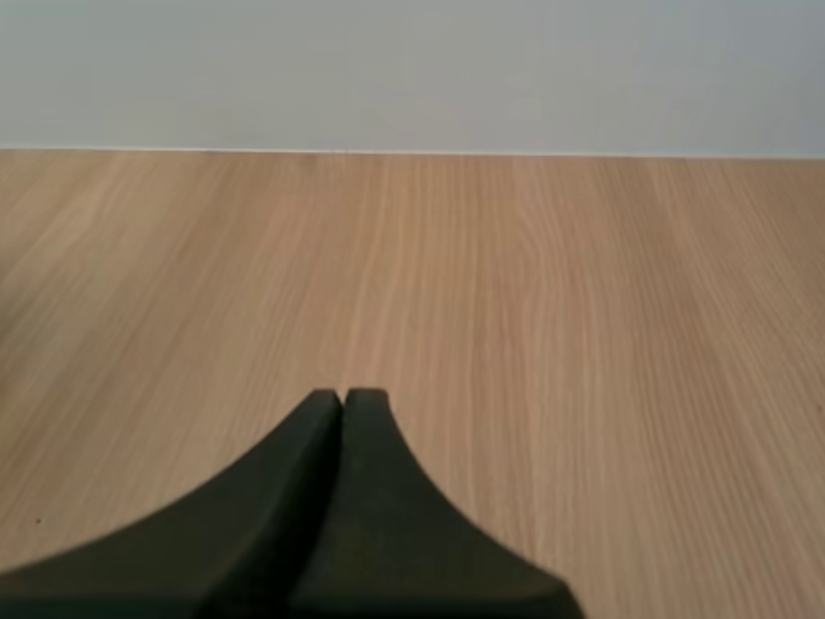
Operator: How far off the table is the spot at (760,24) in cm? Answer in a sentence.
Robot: Its height is 8.6 cm.
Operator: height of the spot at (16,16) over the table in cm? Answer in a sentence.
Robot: It's 9.3 cm up.
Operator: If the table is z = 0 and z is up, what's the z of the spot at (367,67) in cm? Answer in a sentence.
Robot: Its height is 6.0 cm.
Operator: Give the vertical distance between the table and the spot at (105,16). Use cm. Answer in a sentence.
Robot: It's 9.3 cm up.
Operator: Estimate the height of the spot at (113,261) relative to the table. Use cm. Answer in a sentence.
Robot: It's 0.0 cm up.
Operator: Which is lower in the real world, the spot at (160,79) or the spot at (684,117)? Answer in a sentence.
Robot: The spot at (684,117) is lower.
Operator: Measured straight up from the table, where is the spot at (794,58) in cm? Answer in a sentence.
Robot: Its height is 6.6 cm.
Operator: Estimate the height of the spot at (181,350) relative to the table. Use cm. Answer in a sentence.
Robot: Its height is 0.0 cm.
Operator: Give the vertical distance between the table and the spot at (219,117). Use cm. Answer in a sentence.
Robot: It's 2.5 cm up.
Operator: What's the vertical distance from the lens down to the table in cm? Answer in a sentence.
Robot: The camera is at 21.7 cm.
